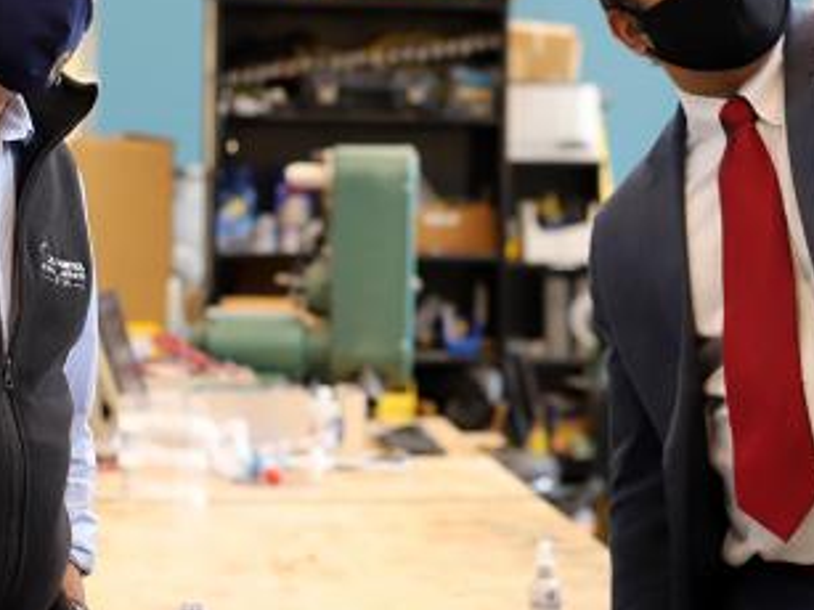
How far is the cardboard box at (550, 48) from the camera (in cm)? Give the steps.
Edges: (507, 51), (584, 51)
Actual span ≈ 29.3 cm
Span in the image = 584 - 507 = 77 px
Focal length ≈ 2240 px
Depth = focal length × actual span / span in the image = 2240 × 29.3 / 77 = 852.4 cm
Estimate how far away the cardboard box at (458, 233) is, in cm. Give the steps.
Edges: (416, 230), (500, 230)
Actual span ≈ 30.4 cm
Span in the image = 500 - 416 = 84 px
Depth = focal length × actual span / span in the image = 2240 × 30.4 / 84 = 810.7 cm
